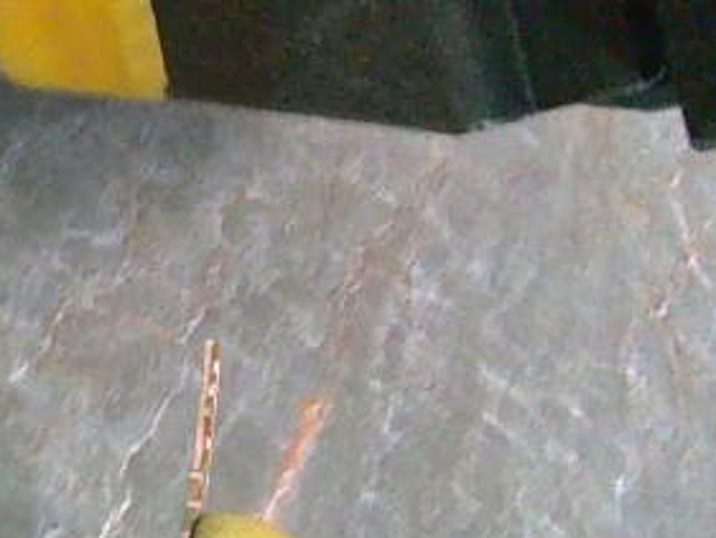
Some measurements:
(1) Estimate the true distance between the spot at pixel (355, 383) and the spot at pixel (225, 228).
Solution: 4.6 cm
(2) Find the depth of the spot at pixel (355, 345).
Solution: 24.1 cm
(3) Camera distance of the spot at pixel (210, 243)?
Solution: 22.6 cm
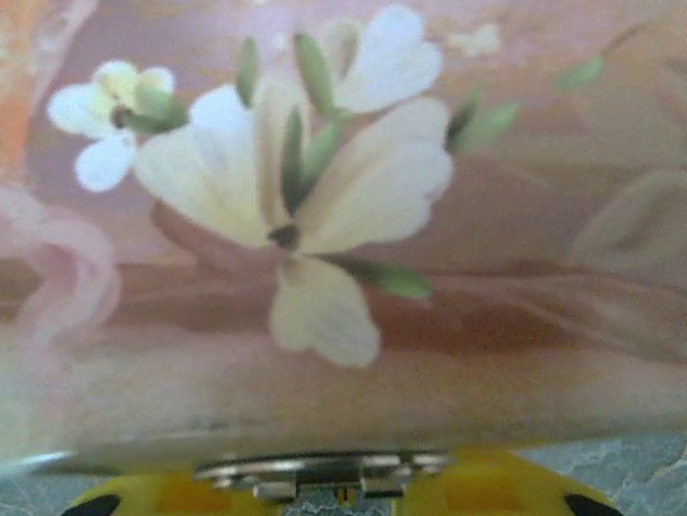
(4) Estimate the true distance between the spot at pixel (622, 470) and the spot at pixel (656, 466).
Solution: 0.8 cm
(5) Find the depth of the spot at pixel (626, 459).
Solution: 11.1 cm
(6) Camera distance of the spot at pixel (357, 505)?
Solution: 11.1 cm
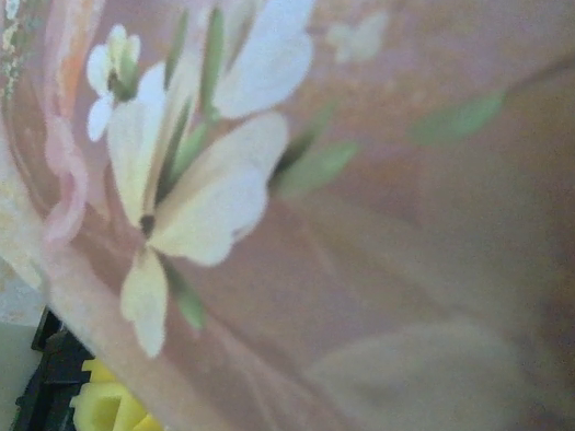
(7) Estimate the true distance between the spot at pixel (14, 346) and the spot at pixel (75, 393).
Solution: 3.2 cm
(8) Find the depth of the spot at pixel (14, 346).
Solution: 15.3 cm
(9) Camera distance of the spot at pixel (75, 393)?
Solution: 14.0 cm
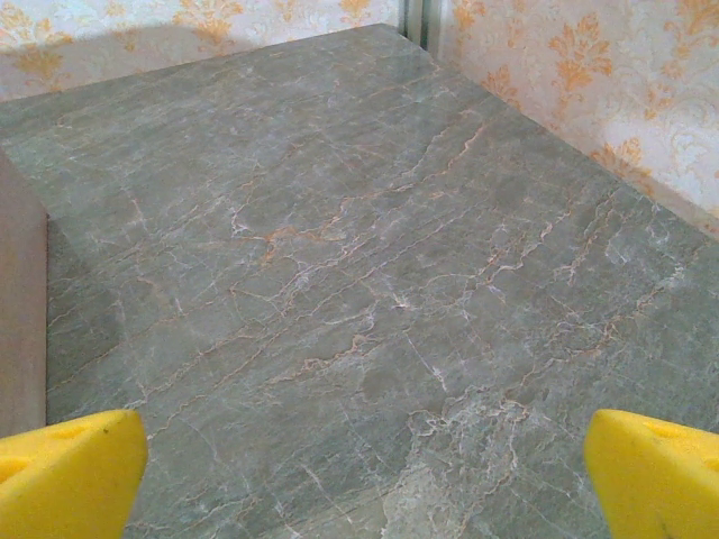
(10) Estimate the true distance between the spot at pixel (574, 134) and the spot at pixel (628, 402).
Solution: 24.3 cm
(11) Find the depth of the spot at pixel (464, 515).
Solution: 14.5 cm
(12) Camera distance of the spot at pixel (574, 134)?
Solution: 34.5 cm
